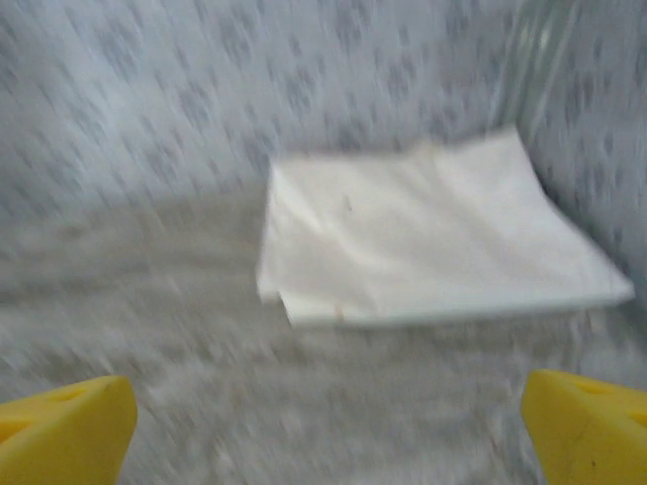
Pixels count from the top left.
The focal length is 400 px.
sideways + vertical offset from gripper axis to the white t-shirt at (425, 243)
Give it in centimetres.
right 9.1 cm, down 8.1 cm

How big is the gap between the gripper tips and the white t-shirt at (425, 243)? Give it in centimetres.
28.3 cm

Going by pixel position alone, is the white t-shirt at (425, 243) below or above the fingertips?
above

